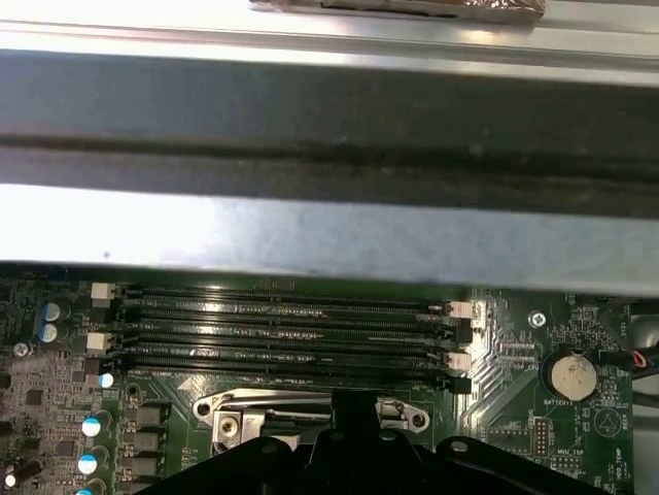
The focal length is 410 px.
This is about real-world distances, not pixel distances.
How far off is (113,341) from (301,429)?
0.281 feet

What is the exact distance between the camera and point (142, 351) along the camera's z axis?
0.583 ft

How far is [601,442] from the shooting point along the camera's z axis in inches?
7.03

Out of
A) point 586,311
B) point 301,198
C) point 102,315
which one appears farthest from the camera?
point 586,311

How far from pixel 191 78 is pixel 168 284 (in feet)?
0.53

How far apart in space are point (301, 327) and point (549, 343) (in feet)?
0.37

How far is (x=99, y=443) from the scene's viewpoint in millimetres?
175

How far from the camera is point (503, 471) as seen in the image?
0.10 meters

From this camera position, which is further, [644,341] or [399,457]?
[644,341]

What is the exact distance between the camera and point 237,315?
0.18 metres

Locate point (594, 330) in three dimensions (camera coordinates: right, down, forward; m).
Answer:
(0.121, 0.035, 0.183)

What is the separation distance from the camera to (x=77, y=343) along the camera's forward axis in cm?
17.9

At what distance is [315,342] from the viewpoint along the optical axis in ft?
0.59

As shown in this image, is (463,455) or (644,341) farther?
(644,341)

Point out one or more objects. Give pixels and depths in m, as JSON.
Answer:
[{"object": "case wall", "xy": [331, 236], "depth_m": 0.036}]

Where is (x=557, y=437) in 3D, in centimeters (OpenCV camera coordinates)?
(10.2, 8.2, 17.8)

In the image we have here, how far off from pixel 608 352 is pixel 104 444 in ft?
0.73

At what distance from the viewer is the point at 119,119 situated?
35 mm
